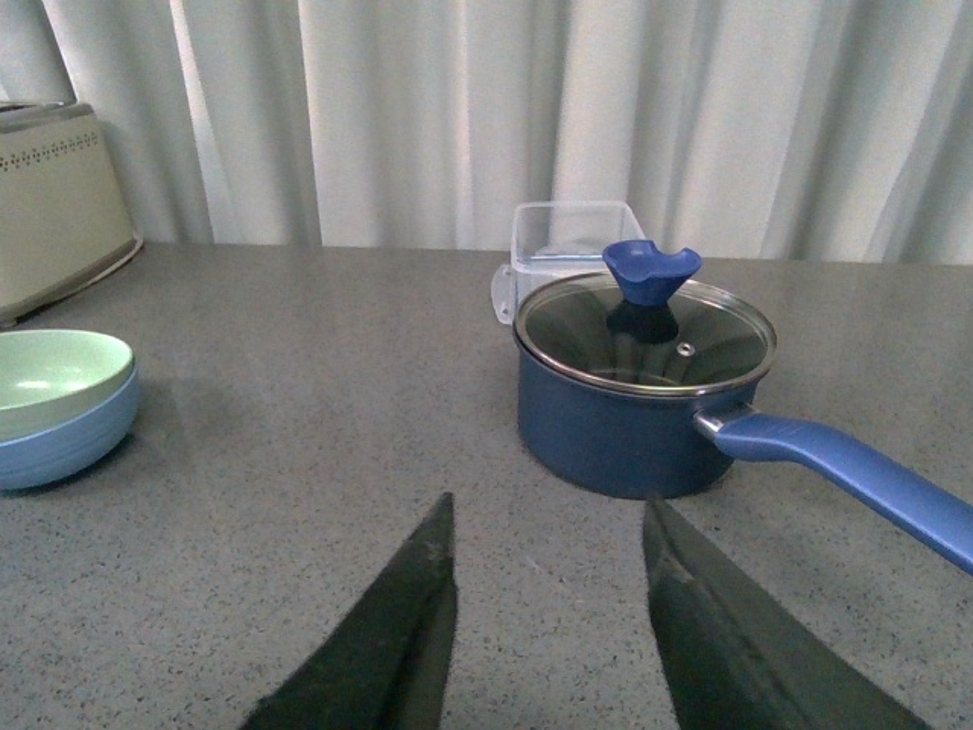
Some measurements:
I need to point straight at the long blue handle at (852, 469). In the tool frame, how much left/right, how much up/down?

You'd move 15.1 cm right and 9.8 cm down.

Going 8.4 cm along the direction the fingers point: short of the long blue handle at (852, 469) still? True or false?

True.

